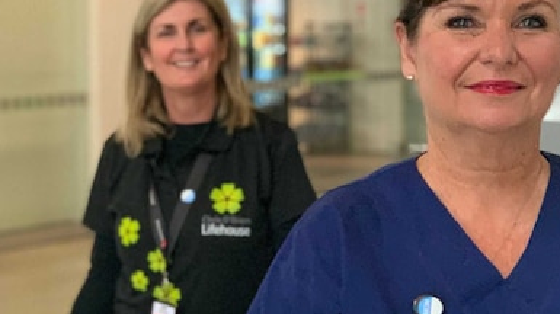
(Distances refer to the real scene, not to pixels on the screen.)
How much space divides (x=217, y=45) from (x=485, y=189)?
5.18ft

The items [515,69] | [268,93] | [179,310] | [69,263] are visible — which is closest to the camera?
[515,69]

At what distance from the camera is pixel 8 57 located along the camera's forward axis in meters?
11.2

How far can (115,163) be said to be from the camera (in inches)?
137

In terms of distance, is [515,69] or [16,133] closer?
[515,69]

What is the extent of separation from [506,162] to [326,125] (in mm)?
13812

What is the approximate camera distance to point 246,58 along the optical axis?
48.0ft

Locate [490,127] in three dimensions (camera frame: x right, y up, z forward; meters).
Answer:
(0.24, 0.03, 1.85)

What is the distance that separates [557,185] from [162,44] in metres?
1.60

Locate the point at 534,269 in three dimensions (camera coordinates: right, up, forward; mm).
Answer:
(290, -129, 1870)

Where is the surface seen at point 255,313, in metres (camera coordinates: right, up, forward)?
(-0.03, -0.18, 1.92)

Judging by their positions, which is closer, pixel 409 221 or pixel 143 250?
pixel 409 221

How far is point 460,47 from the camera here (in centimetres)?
186

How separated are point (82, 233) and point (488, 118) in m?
10.3

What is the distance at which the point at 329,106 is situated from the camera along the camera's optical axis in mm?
15737

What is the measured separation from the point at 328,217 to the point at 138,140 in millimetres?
1563

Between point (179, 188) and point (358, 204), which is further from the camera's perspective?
point (179, 188)

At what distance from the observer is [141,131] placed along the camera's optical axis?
3.42m

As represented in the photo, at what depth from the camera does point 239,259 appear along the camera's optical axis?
3.34 meters

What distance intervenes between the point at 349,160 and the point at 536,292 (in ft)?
47.4

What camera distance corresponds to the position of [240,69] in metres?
3.54

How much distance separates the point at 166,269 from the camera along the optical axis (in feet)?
11.0

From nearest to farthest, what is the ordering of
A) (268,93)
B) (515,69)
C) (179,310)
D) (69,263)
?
(515,69) → (179,310) → (69,263) → (268,93)
